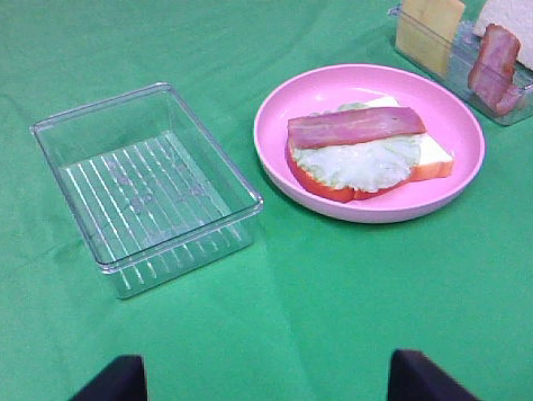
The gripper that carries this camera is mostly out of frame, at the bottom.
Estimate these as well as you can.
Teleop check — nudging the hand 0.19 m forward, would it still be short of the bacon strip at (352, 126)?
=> Yes.
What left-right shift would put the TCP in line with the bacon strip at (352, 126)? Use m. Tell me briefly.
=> Probably 0.088 m right.
